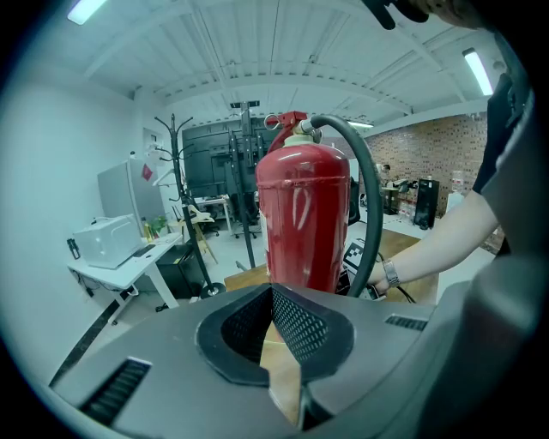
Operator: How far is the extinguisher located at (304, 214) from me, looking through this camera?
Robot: 13.4 cm
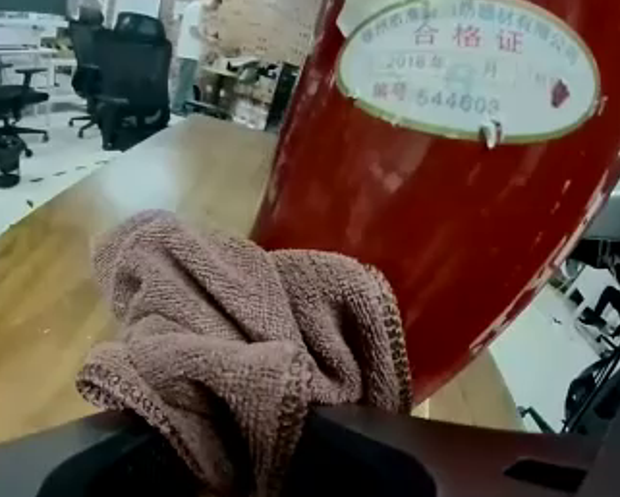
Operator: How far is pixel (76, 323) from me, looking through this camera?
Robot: 17.1 cm
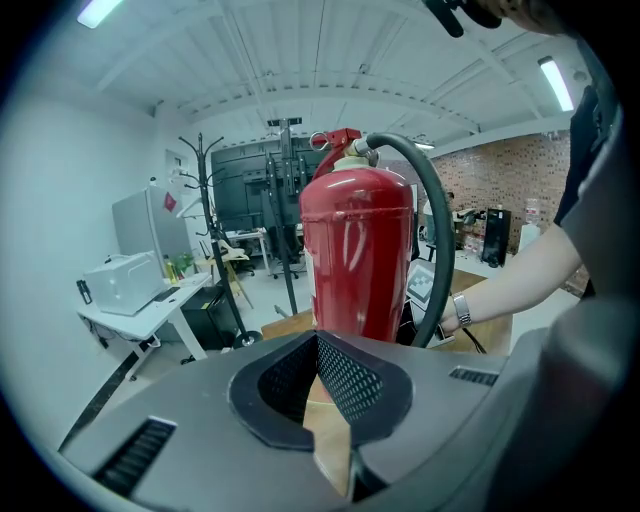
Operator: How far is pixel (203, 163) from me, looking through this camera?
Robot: 79.1 cm
